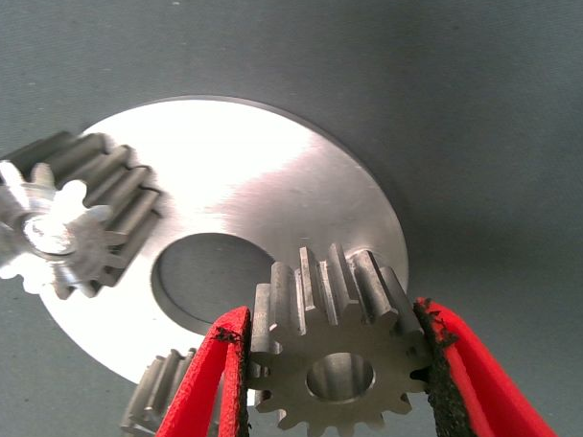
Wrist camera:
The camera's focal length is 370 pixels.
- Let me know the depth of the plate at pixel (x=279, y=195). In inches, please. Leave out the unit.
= 4.7
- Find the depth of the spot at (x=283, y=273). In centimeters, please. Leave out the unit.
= 9.4
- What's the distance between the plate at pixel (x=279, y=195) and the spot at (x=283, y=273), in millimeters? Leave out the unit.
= 33
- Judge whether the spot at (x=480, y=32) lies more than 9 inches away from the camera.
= No.
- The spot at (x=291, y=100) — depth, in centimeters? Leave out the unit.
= 11.1
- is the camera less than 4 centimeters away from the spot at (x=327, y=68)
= No.
